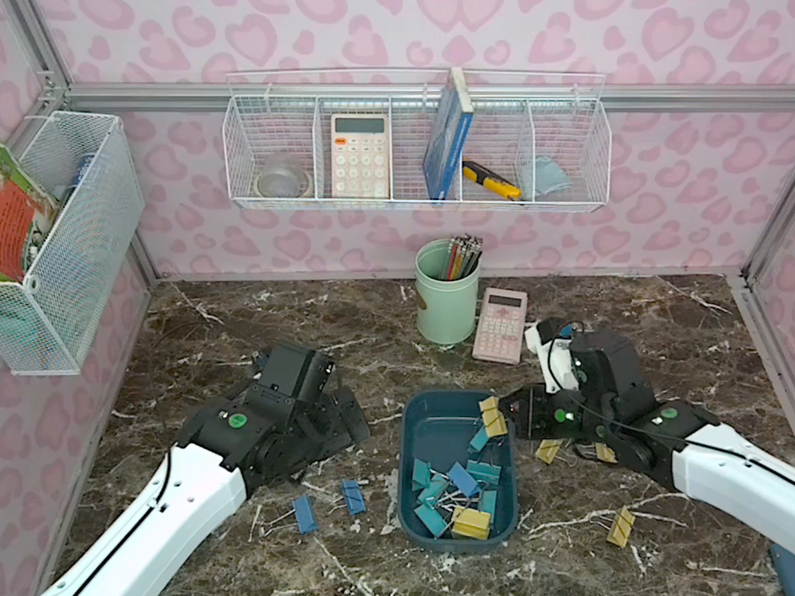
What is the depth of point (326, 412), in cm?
71.7
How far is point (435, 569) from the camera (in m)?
0.876
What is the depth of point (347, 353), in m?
1.120
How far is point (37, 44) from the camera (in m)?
0.882
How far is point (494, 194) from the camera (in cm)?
98.6
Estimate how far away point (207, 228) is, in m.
1.188
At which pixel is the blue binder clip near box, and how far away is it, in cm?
(351, 490), 94.0 cm
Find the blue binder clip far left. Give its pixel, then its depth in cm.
(305, 506), 92.1 cm
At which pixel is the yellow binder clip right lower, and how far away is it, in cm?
(621, 528), 89.2 cm
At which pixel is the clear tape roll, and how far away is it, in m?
(271, 183), 0.987 m
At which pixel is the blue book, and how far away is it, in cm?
(449, 136), 88.7 cm
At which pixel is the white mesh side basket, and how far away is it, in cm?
(45, 322), 74.2 cm
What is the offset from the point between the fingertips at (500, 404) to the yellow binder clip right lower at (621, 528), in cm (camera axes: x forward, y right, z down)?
4.6, 17.6, 18.1
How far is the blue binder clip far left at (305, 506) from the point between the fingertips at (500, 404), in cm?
32.5
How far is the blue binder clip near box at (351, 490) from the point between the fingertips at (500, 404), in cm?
26.9
